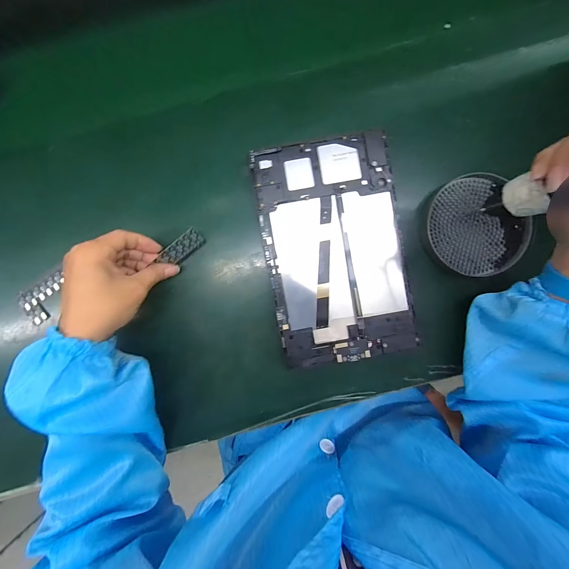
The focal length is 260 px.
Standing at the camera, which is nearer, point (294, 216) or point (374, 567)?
point (374, 567)

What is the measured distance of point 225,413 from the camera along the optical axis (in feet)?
1.024

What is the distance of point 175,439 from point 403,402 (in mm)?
315

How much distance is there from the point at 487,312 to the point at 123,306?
35.8 centimetres

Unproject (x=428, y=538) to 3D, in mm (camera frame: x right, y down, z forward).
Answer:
(106, 186, 195)

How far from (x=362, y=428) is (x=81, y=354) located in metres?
0.327

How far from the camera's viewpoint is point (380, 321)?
11.46 inches

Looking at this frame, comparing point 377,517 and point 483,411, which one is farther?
point 483,411

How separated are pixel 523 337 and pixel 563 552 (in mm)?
149

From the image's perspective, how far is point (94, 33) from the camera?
0.343 meters

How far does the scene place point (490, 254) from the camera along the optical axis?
30.5 cm

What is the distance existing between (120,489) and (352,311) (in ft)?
0.939

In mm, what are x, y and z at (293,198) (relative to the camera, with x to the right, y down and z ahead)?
(10, -94, 285)

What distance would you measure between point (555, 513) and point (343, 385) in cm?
18.5

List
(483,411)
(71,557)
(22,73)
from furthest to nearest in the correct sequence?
(22,73), (483,411), (71,557)

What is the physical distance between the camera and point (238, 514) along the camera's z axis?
0.225 meters

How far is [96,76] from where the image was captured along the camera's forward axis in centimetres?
34.7

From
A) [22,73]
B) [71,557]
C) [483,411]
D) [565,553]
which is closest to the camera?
[565,553]

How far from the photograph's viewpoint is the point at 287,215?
0.286 metres

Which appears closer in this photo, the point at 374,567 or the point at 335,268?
the point at 374,567

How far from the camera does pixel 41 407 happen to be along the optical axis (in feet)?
0.670

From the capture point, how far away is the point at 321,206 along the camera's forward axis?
28.5 centimetres

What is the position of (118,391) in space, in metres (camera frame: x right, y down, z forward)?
(-0.152, 0.098, 0.243)
